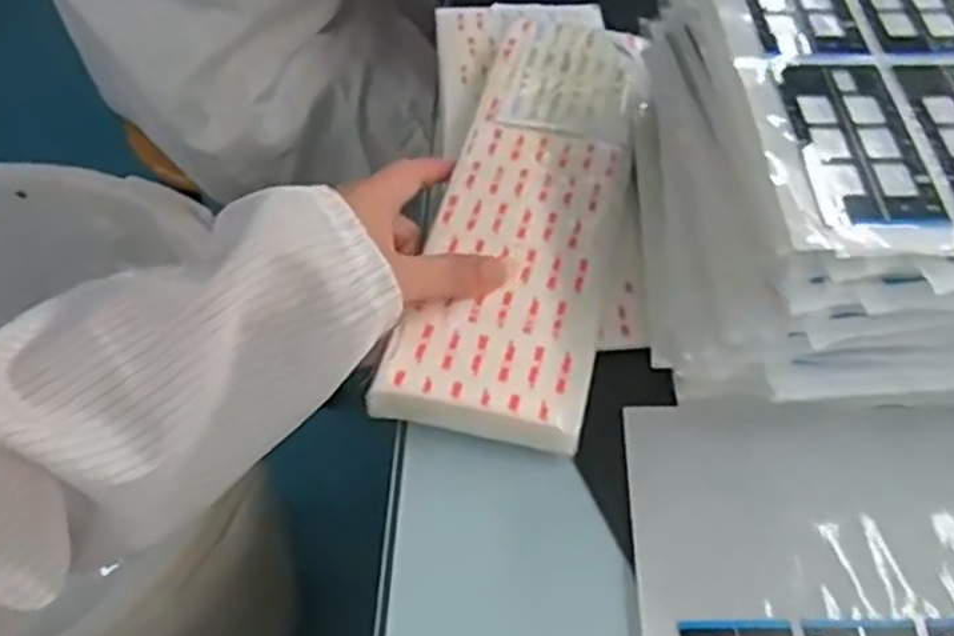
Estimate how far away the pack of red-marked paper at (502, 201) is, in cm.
43.6
